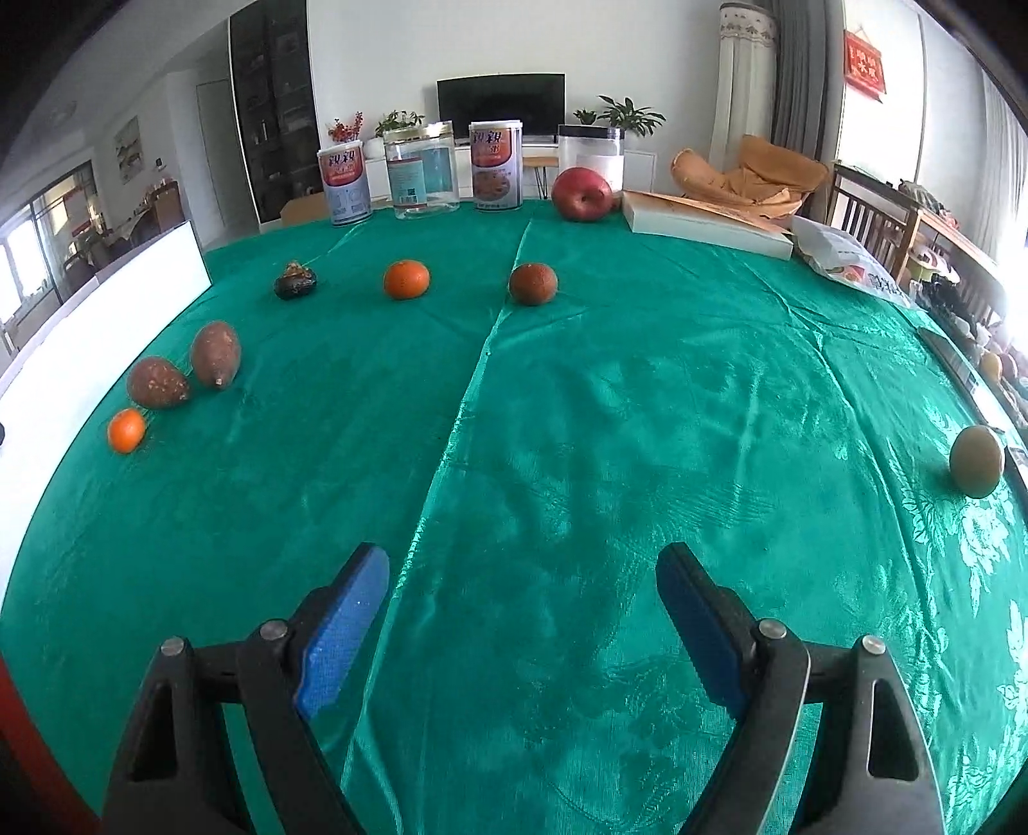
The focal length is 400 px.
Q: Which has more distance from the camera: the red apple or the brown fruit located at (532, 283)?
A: The red apple.
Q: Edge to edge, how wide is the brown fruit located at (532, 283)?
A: 3.3 cm.
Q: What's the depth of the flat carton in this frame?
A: 35.2 cm.
